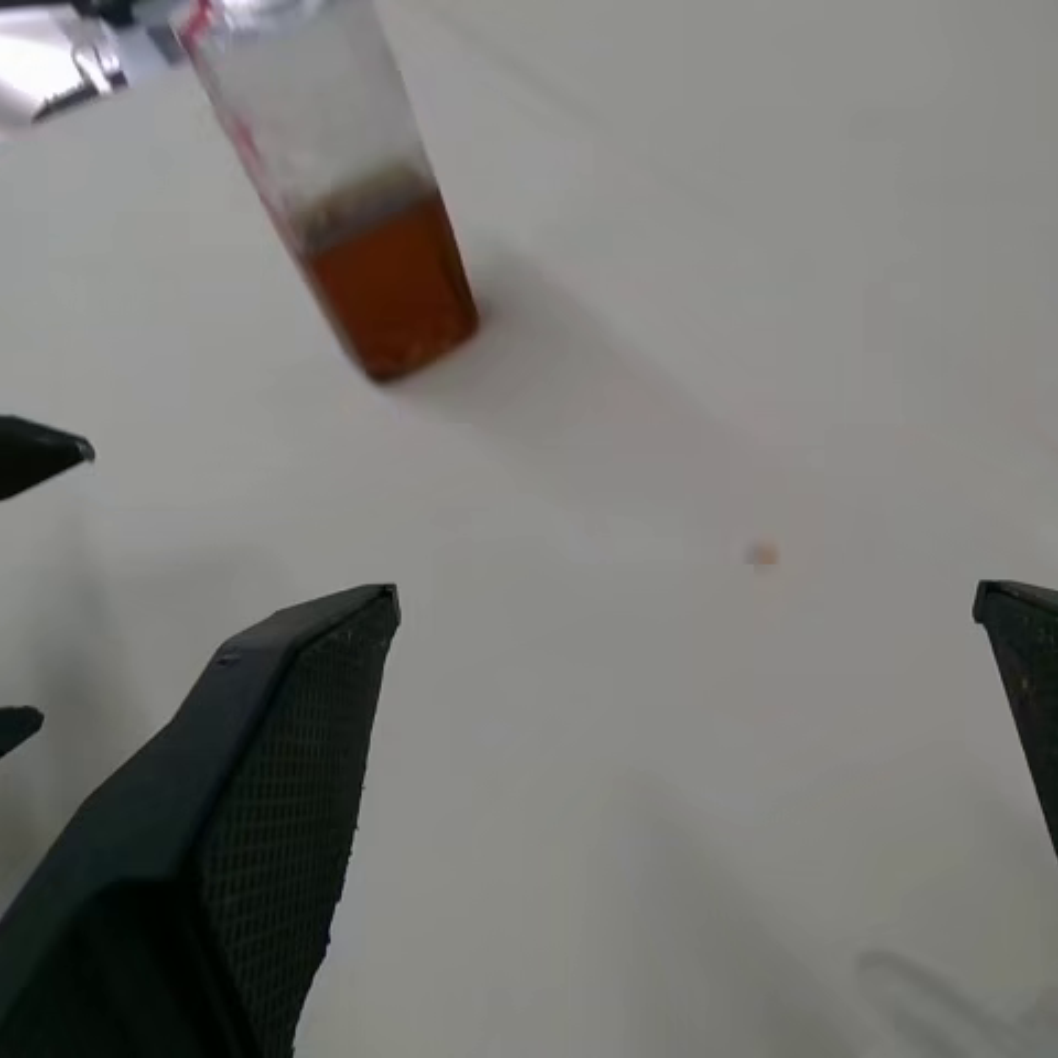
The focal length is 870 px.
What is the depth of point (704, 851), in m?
0.212
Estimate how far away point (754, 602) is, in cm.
26.1
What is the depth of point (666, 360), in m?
0.330
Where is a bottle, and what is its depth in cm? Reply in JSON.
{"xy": [338, 199], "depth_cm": 28.2}
